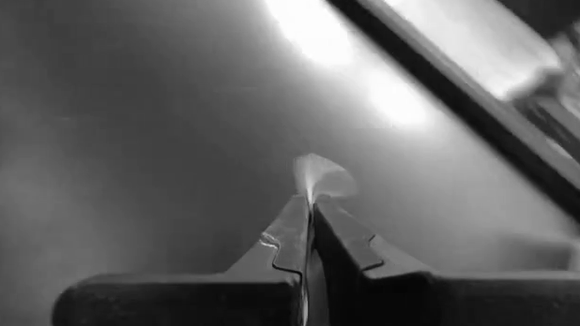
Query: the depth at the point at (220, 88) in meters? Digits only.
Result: 0.240
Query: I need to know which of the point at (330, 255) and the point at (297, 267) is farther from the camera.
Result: point at (330, 255)
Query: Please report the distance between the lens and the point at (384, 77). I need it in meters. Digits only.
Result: 0.294
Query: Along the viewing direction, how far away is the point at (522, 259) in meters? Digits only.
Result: 0.254
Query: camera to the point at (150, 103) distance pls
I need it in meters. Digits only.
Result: 0.219
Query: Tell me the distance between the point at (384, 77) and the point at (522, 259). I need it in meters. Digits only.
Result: 0.197
